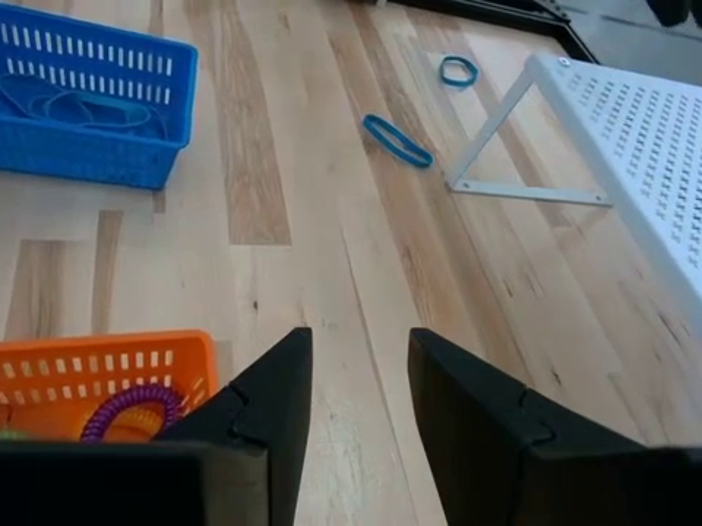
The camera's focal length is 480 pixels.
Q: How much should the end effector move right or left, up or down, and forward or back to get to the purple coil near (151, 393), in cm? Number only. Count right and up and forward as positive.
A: -9.7, -9.3, 11.0
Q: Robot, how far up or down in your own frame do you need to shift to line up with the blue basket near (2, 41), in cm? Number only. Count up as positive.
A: 8.7
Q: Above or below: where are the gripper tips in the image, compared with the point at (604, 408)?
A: above
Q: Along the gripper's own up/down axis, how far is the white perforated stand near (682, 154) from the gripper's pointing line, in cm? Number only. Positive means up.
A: 1.4
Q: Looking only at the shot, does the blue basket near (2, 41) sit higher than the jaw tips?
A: yes
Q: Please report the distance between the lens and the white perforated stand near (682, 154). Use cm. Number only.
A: 31.9
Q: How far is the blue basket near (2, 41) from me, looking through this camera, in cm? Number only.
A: 33.8
